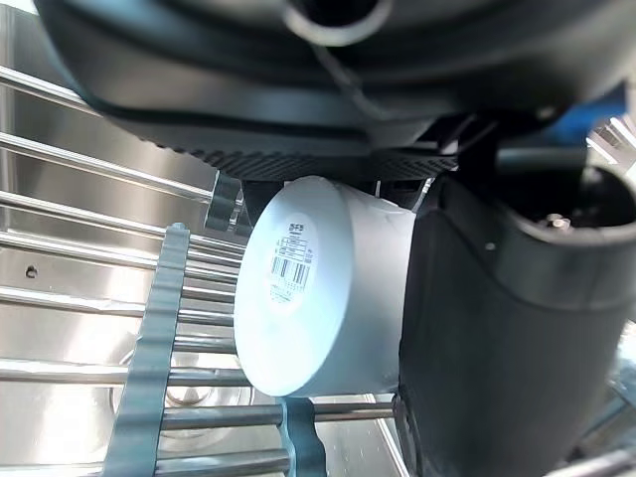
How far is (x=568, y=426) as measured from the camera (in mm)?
52

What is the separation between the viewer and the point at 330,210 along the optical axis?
81 mm

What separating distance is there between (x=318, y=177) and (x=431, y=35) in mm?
52

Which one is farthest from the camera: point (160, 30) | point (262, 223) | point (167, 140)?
point (262, 223)

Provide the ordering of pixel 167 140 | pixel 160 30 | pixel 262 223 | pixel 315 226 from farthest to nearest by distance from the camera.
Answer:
pixel 262 223
pixel 315 226
pixel 167 140
pixel 160 30

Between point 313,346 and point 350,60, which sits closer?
point 350,60

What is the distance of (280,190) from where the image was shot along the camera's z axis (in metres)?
0.104

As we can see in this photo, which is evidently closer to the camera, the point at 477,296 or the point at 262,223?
the point at 477,296

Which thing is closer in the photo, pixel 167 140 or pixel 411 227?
pixel 167 140

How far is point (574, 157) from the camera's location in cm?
4.5

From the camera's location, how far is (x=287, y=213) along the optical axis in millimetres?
94

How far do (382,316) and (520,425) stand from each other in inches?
1.33

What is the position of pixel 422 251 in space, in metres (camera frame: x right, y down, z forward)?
(0.019, 0.000, 0.062)

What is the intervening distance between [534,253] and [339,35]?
0.040 m

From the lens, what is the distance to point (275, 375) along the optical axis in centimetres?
8.2

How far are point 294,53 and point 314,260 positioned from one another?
1.92 inches

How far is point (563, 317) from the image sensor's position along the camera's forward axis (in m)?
0.045

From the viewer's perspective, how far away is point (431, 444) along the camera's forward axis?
0.067 meters

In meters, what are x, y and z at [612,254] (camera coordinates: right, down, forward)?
(0.038, 0.000, 0.040)

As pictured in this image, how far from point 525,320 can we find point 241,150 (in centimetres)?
6.2

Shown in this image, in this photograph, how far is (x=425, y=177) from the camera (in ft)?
0.275

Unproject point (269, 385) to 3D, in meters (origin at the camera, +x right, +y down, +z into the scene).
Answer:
(-0.017, 0.037, 0.083)

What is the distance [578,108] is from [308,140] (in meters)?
0.044
